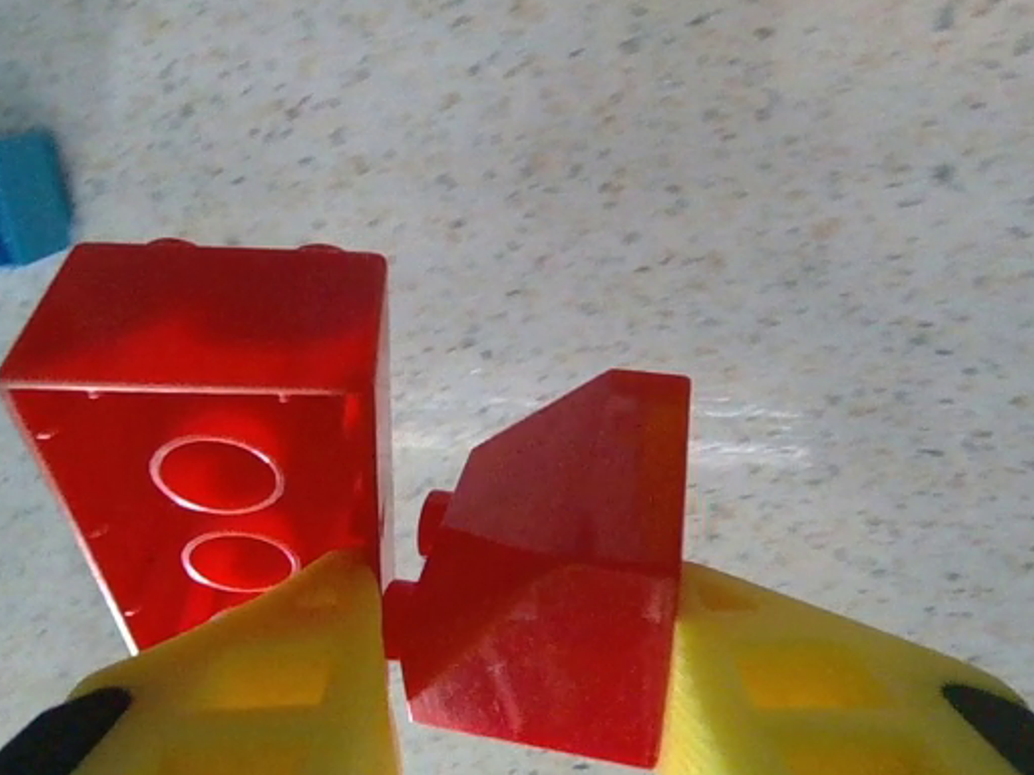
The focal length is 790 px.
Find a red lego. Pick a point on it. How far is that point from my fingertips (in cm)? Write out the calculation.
Where the fingertips would meet: at (531, 602), depth: about 9.3 cm
Red lego: at (532, 633), depth: about 8.3 cm
Ahead = object depth - fingertip depth = 8.3 - 9.3 = -1.0 cm
Right of the fingertips: about 0.0 cm
Down from the fingertips: about -0.1 cm
Straight-line distance = sqrt(ahead^2 + right^2 + down^2) = sqrt((-1.0)^2 + 0.0^2 + (-0.1)^2) = 1.0 cm
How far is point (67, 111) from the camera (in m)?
0.205
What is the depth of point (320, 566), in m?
0.088
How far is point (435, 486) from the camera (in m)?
0.225
